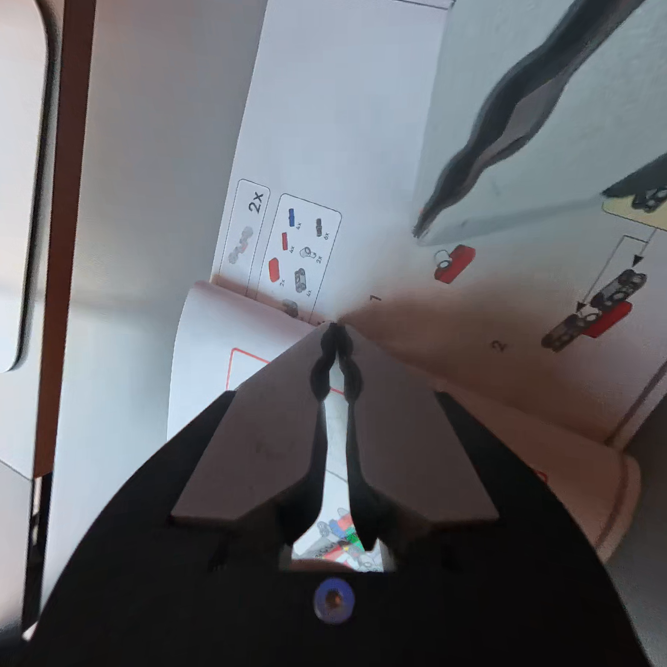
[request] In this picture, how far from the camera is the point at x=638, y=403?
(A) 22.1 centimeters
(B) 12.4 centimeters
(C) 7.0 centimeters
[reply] (B) 12.4 centimeters
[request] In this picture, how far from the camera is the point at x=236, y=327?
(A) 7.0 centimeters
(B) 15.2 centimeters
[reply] (B) 15.2 centimeters
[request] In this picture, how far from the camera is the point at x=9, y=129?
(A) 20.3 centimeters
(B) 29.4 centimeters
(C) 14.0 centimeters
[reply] (A) 20.3 centimeters
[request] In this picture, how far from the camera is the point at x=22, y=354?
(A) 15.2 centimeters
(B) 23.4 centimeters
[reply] (B) 23.4 centimeters
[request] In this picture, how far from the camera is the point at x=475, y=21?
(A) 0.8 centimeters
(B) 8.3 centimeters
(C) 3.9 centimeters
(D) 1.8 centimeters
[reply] (B) 8.3 centimeters
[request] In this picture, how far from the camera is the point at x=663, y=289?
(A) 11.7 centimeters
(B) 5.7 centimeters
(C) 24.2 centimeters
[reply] (A) 11.7 centimeters
